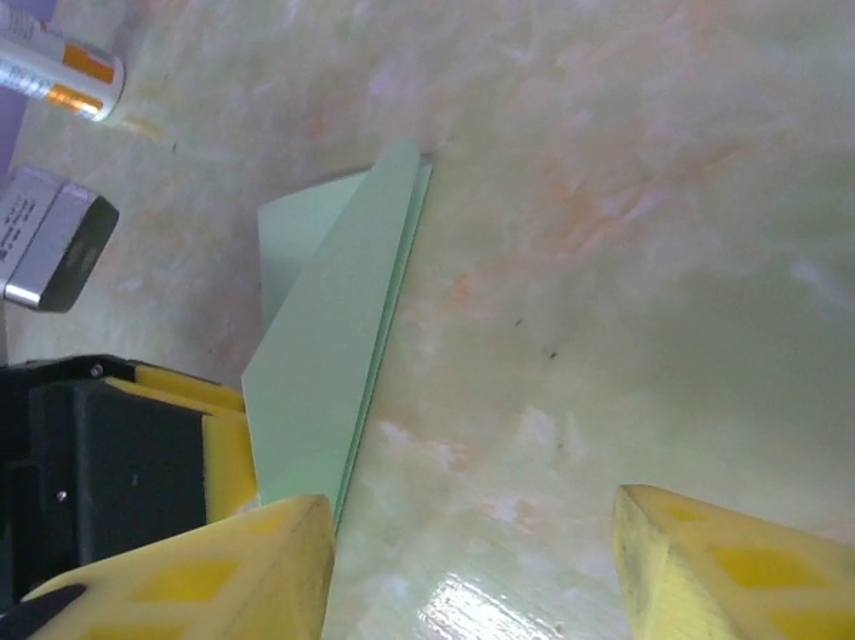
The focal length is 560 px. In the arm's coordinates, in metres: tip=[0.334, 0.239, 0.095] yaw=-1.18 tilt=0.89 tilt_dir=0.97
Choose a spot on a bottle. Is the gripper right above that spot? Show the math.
Bottle: pixel (49, 67)
Spot straight below the gripper: (632, 486)
Error right in the image ≈ -0.347 m
Error up in the image ≈ 0.265 m
Image right, in the arm's axes = (cos(yaw), sin(yaw)) = (cos(-1.18), sin(-1.18)) = (0.381, -0.925)
Image up, in the arm's axes = (-sin(yaw), cos(yaw)) = (0.925, 0.381)
Move = error right × image right + error up × image up = -0.347 × (0.381, -0.925) + 0.265 × (0.925, 0.381) = (0.113, 0.422) m
New position = tip + move = (0.334, 0.239) + (0.113, 0.422) = (0.447, 0.661) m
Distance to move = √(0.113² + 0.422²) = 0.437 m
Lined up (within 0.02 m)? 0.437 ≥ 0.02, so no
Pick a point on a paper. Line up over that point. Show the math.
Paper: pixel (335, 239)
Spot straight below the gripper: (632, 486)
Error right in the image ≈ -0.115 m
Error up in the image ≈ 0.101 m
Image right, in the arm's axes = (cos(yaw), sin(yaw)) = (cos(-1.18), sin(-1.18)) = (0.381, -0.925)
Image up, in the arm's axes = (-sin(yaw), cos(yaw)) = (0.925, 0.381)
Move = error right × image right + error up × image up = -0.115 × (0.381, -0.925) + 0.101 × (0.925, 0.381) = (0.050, 0.145) m
New position = tip + move = (0.334, 0.239) + (0.050, 0.145) = (0.384, 0.384) m
Distance to move = √(0.050² + 0.145²) = 0.153 m
Already lined up (within 0.02 m)? 0.153 ≥ 0.02, so no
